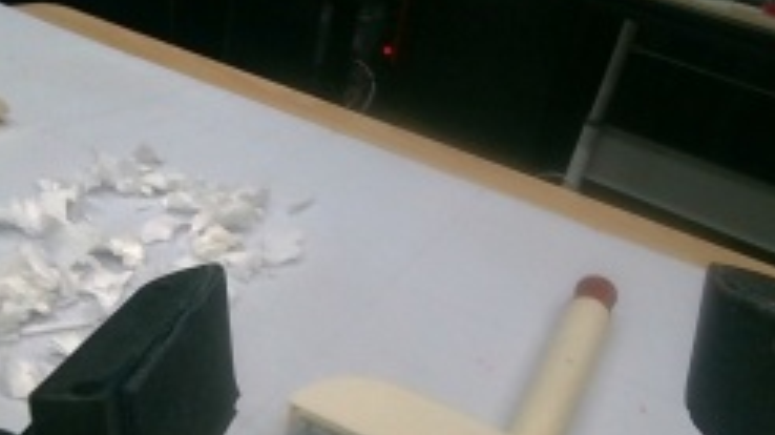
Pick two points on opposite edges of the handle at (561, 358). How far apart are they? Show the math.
Actual size ≈ 2.2 cm
Edges: (544, 351), (590, 371)
Apparent size = sqrt((590 - 544)^2 + (371 - 351)^2) = 50 px
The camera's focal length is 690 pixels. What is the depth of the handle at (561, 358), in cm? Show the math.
Distance from the camera = focal length * actual size / apparent size = 690 * 2.2 / 50 = 30.4 cm
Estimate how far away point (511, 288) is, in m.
0.372
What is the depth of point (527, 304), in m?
0.361
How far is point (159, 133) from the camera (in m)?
0.441
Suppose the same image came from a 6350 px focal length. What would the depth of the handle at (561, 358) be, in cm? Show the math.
Distance from the camera = focal length * actual size / apparent size = 6350 * 2.2 / 50 = 279.4 cm
